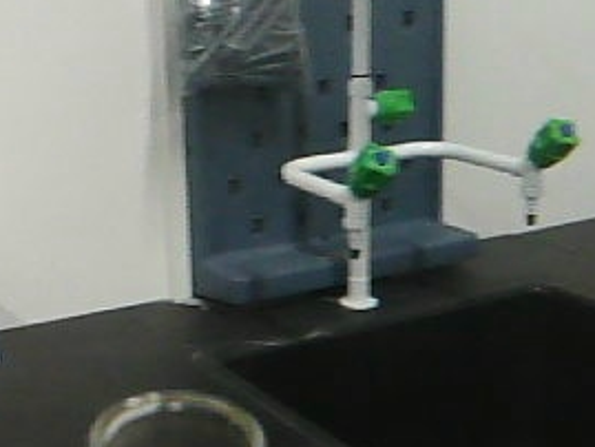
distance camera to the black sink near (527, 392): 145.6 centimeters
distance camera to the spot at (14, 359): 116.7 centimeters
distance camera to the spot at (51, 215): 126.6 centimeters
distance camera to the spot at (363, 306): 134.8 centimeters
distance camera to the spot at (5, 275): 124.7 centimeters
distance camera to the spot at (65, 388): 109.3 centimeters
